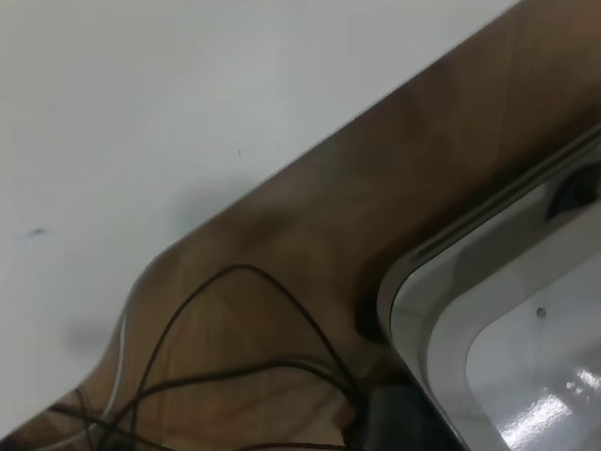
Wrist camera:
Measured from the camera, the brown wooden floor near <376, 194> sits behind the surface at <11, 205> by 108 cm.
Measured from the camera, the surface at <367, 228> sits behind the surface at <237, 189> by 108 cm.
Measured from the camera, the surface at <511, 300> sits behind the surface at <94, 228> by 72 cm.
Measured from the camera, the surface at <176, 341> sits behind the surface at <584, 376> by 37 cm.
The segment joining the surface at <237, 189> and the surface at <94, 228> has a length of 5 cm.
